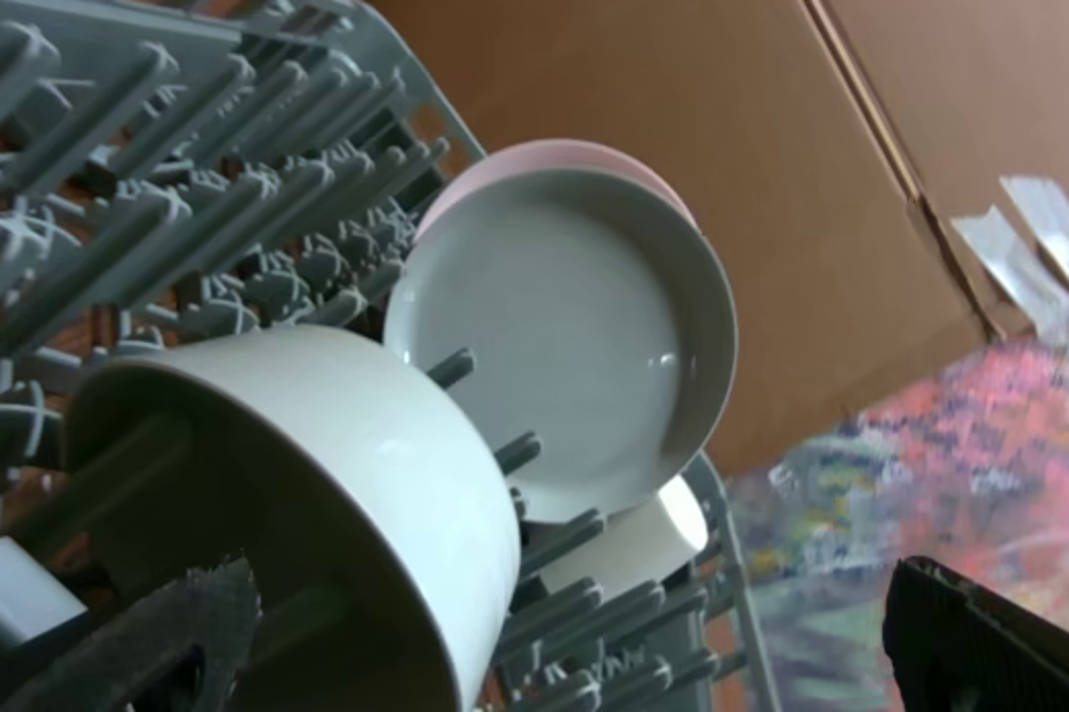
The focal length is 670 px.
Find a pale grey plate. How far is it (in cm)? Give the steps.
Position in the image: (567, 282)
Endpoints: (467, 197), (684, 462)
Apparent span = √((684 − 467)² + (462 − 197)²) = 343 px
Physical span ≈ 18.2 cm
Depth = focal length × physical span / apparent span = 670 × 18.2 / 343 = 35.6 cm
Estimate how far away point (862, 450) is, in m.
0.921
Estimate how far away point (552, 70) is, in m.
0.782
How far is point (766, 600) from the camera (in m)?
1.009
